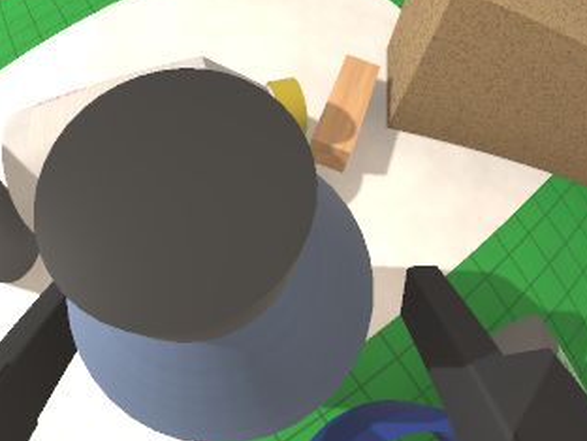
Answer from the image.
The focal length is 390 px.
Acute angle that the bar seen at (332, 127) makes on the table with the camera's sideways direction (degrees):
69
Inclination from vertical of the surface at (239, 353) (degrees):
35
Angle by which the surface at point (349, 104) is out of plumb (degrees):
90
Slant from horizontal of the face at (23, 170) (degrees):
30
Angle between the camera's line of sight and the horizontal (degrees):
69
